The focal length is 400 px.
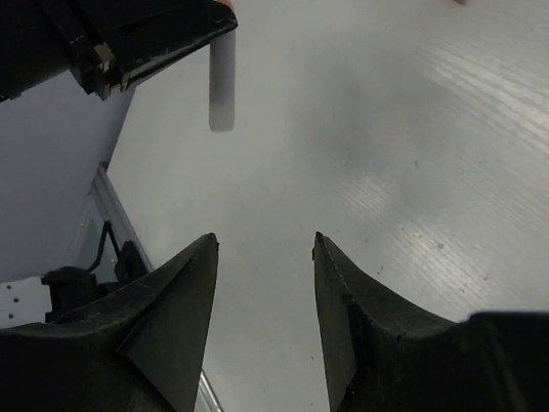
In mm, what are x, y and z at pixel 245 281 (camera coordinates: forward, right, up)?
(453, -32, -84)

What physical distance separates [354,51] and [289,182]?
0.139 metres

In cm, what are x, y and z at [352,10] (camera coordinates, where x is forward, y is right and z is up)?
(35.8, 7.1, 17.7)

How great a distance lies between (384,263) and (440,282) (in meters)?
0.048

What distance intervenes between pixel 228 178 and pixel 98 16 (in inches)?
11.11

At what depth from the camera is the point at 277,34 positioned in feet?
1.408

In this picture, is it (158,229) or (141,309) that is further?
(158,229)

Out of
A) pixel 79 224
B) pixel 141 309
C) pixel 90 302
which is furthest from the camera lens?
pixel 79 224

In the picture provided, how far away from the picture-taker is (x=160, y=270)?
107 mm

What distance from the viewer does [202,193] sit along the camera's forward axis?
51.9 centimetres

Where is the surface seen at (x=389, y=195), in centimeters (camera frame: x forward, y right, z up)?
(32.6, 9.4, 0.9)

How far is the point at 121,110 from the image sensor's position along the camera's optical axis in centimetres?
71.8

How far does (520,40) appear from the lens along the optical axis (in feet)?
0.850

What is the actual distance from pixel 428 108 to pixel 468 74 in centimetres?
3.6

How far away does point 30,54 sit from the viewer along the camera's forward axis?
0.675 ft

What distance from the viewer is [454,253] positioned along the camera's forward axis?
0.944 feet

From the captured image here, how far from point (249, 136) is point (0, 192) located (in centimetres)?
50.8

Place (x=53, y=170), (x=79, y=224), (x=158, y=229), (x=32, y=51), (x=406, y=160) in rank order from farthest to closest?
(x=79, y=224), (x=53, y=170), (x=158, y=229), (x=406, y=160), (x=32, y=51)

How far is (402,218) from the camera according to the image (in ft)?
1.044

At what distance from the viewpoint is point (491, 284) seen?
0.269m

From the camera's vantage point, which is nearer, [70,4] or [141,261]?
[70,4]

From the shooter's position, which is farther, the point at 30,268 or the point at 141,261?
the point at 30,268

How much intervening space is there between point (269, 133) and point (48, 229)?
0.586 m
